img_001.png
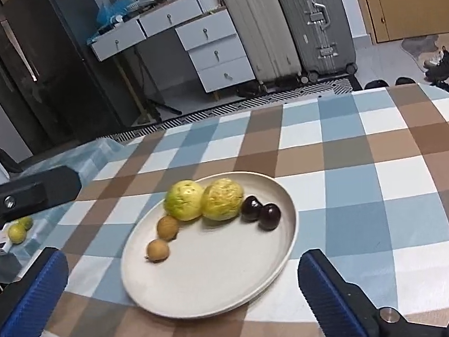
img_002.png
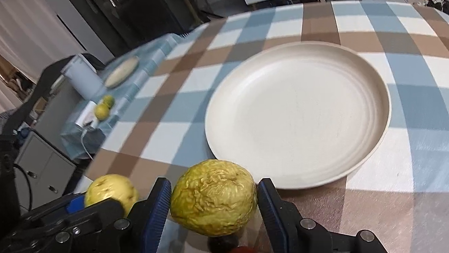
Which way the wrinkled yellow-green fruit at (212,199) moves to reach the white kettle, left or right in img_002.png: left.
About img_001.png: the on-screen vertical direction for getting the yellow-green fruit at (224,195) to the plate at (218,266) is down
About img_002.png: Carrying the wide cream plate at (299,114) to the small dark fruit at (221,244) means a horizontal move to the left in the frame.
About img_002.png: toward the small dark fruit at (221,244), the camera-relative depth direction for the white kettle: closer
